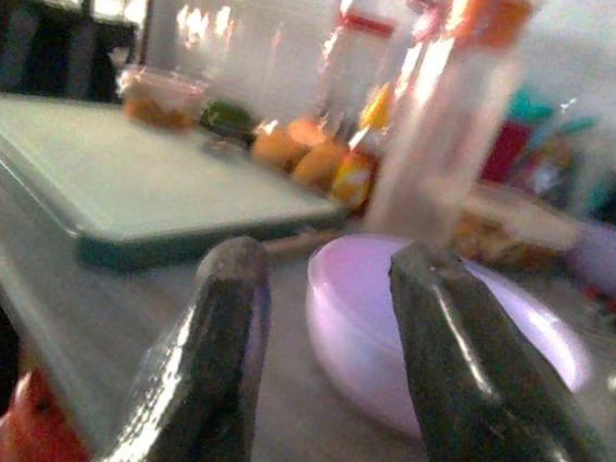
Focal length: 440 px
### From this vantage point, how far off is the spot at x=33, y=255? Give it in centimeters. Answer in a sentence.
Looking through the camera, the spot at x=33, y=255 is about 28.3 centimeters away.

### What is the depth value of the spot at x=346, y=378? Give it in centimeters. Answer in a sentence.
From the viewpoint of this photo, the spot at x=346, y=378 is 20.4 centimeters away.

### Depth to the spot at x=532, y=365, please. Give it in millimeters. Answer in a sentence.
Looking through the camera, the spot at x=532, y=365 is about 61 millimeters away.

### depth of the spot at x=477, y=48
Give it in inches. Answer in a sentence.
The distance from the camera to the spot at x=477, y=48 is 14.5 inches.

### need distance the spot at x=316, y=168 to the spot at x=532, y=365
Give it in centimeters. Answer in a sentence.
The straight-line distance between the spot at x=316, y=168 and the spot at x=532, y=365 is 49.3 centimeters.

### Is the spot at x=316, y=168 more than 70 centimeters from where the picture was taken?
no

